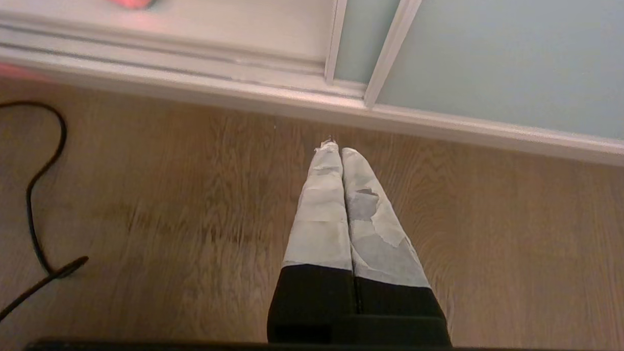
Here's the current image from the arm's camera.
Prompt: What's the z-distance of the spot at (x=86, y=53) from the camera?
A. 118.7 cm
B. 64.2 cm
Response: B

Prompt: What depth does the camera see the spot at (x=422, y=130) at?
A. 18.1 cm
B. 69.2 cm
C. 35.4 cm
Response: B

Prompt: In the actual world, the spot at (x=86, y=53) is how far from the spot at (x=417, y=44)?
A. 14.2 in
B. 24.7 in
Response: B

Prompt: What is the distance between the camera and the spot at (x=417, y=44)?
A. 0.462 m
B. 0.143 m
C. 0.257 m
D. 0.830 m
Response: A

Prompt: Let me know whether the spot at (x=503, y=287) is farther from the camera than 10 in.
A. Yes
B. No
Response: A

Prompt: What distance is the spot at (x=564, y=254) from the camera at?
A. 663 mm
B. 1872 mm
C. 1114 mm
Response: A

